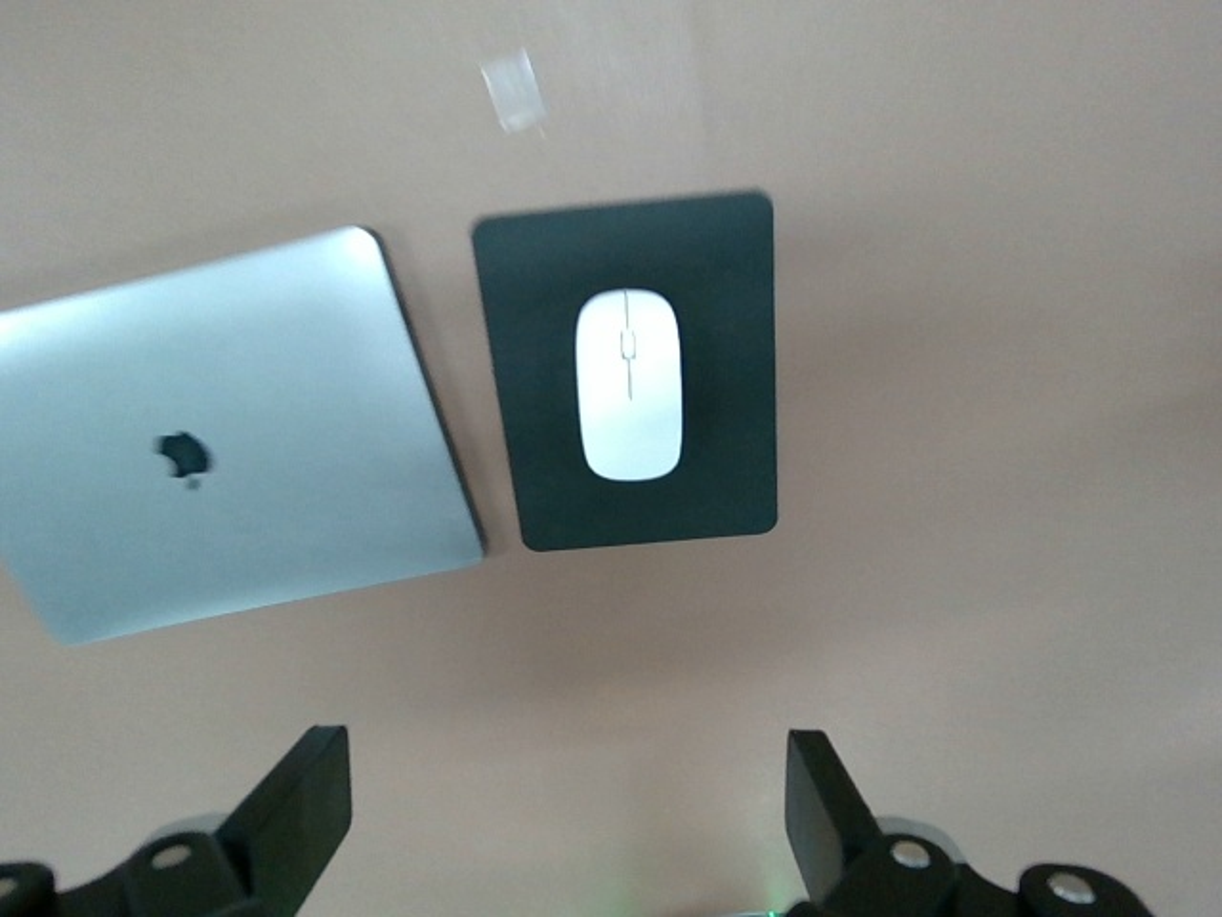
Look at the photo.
1. In the real world, how long is the mouse?
a: 2.2 in
b: 4.4 in
c: 1.1 in
b
2. From this vantage point, how far off is the silver laptop?
a: 9.4 in
b: 17.0 in
b
3. The mouse less wide than 5 in?
a: Yes
b: No
a
